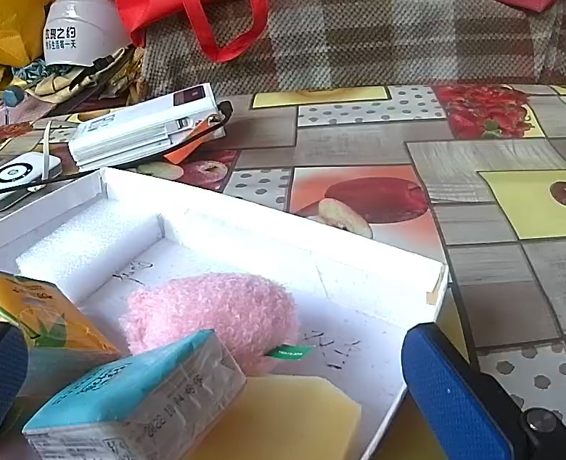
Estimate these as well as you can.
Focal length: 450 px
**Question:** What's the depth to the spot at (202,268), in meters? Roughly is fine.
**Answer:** 0.26 m

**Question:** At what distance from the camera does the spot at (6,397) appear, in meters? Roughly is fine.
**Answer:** 0.09 m

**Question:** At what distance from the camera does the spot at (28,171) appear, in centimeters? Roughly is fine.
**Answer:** 38 cm

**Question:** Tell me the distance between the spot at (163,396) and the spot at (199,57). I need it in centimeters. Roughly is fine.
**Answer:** 62 cm

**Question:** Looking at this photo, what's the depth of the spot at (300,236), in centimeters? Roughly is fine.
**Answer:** 22 cm

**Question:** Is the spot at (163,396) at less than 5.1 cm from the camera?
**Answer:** Nope

